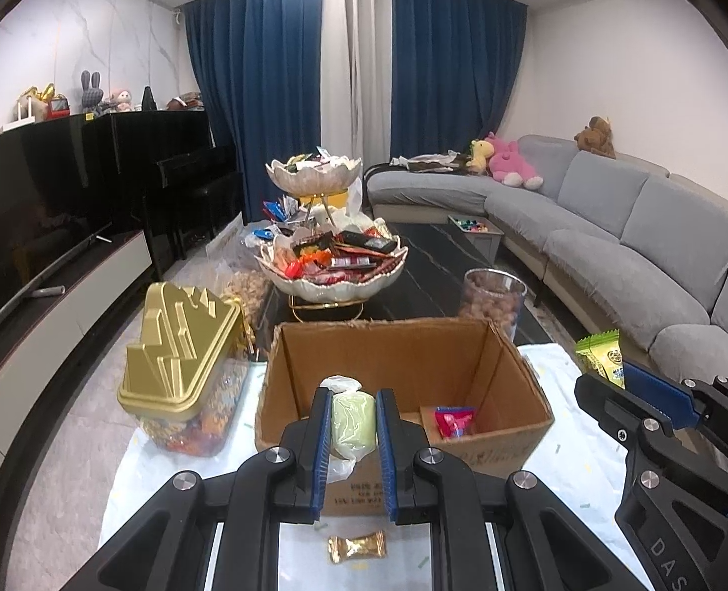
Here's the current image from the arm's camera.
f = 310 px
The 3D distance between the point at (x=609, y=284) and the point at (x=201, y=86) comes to 309.0 centimetres.
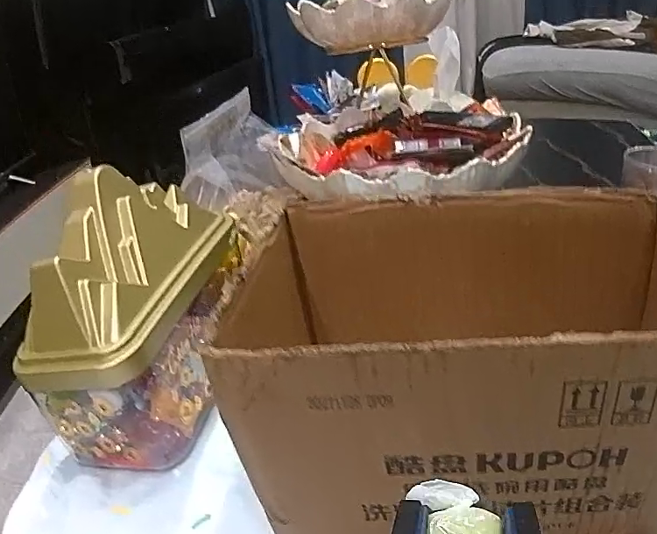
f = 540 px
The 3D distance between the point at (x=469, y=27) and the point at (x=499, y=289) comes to 238.6 centimetres.
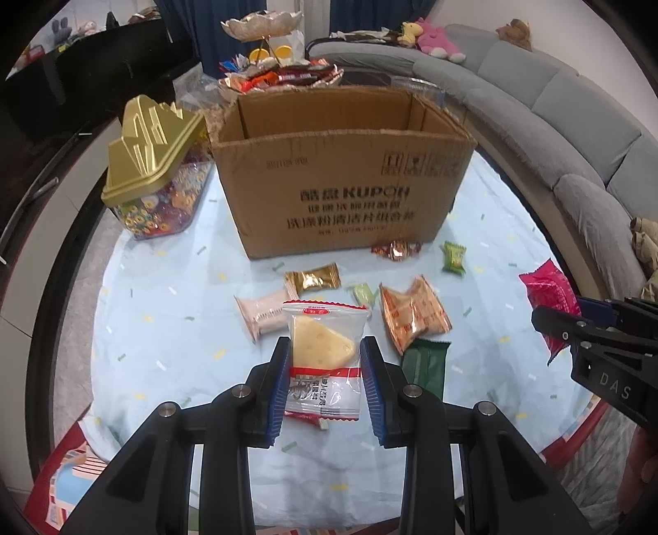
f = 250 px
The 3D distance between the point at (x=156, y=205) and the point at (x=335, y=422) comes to 33.2 centimetres.
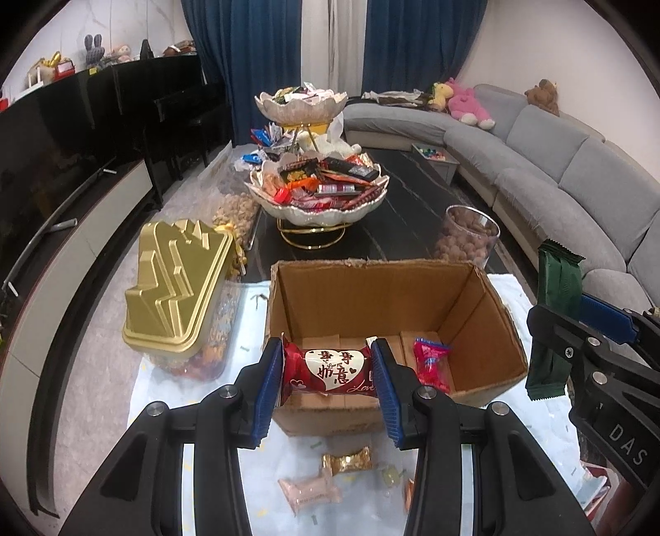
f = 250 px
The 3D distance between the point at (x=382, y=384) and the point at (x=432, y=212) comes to 61.9 centimetres.
